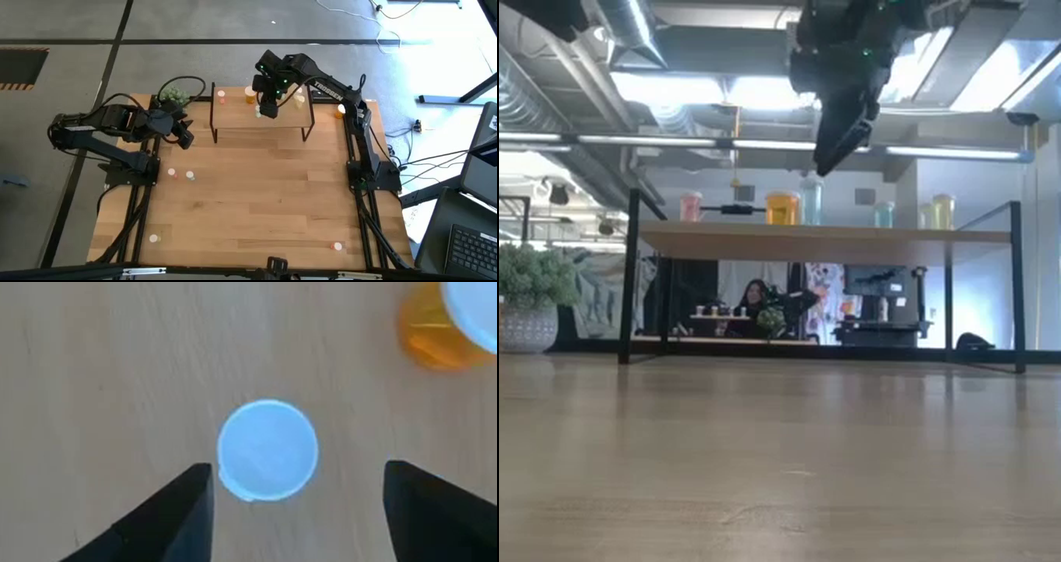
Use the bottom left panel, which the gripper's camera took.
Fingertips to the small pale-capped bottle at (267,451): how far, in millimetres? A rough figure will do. ~15 millimetres.
